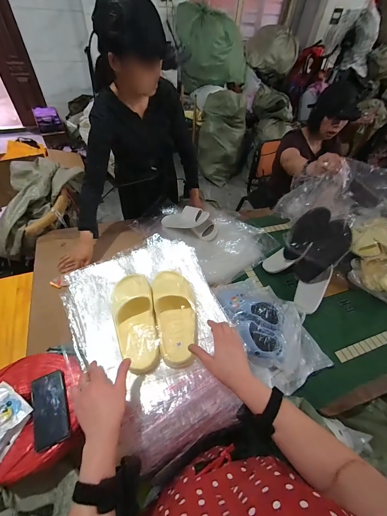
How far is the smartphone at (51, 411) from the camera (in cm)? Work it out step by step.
Edges: (47, 374), (52, 447)
True size parallel to the image plane ~ 18.2 cm
Size in the image = sqrt((52 - 47)**2 + (447 - 374)**2) = 73 px
Focal length ~ 230 px
Distance = focal length * true size / size in the image = 230 * 18.2 / 73 = 57.3 cm
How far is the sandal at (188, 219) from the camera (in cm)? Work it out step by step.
Edges: (164, 216), (208, 218)
True size parallel to the image plane ~ 21.6 cm
Size in the image = sqrt((208 - 164)**2 + (218 - 216)**2) = 44 px
Distance = focal length * true size / size in the image = 230 * 21.6 / 44 = 112.9 cm
